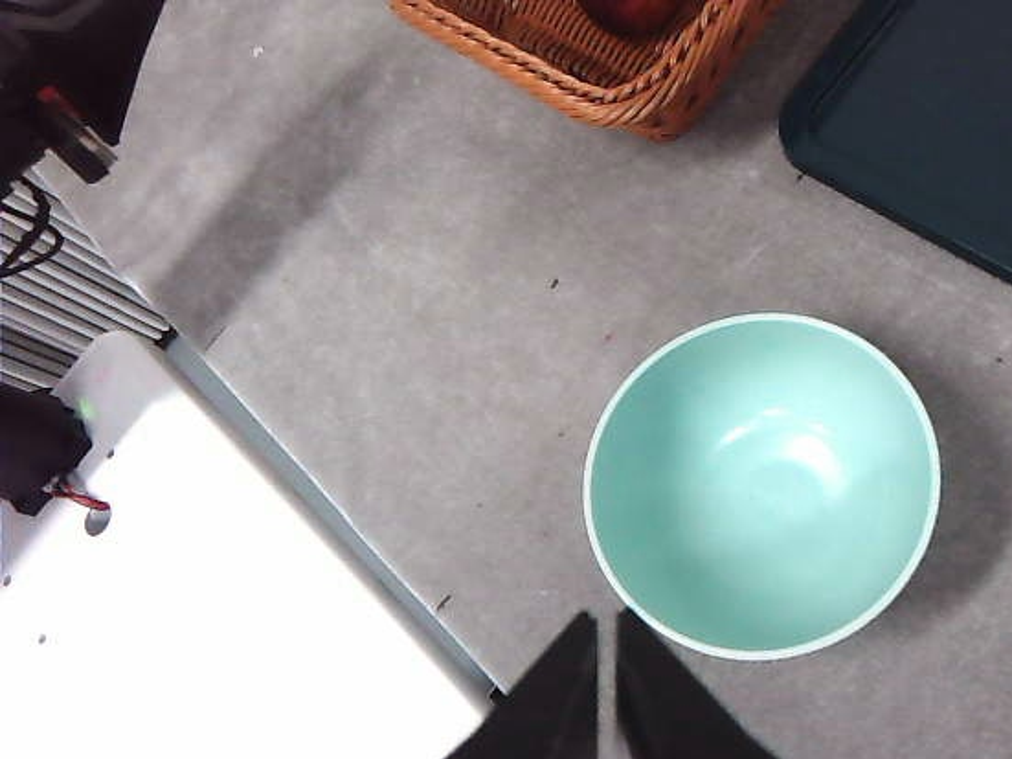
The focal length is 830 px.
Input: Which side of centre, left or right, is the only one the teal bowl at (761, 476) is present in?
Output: right
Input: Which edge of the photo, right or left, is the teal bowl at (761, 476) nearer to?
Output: right
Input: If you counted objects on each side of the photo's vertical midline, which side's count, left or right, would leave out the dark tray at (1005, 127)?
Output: left
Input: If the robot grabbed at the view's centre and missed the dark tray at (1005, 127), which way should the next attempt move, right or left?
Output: right
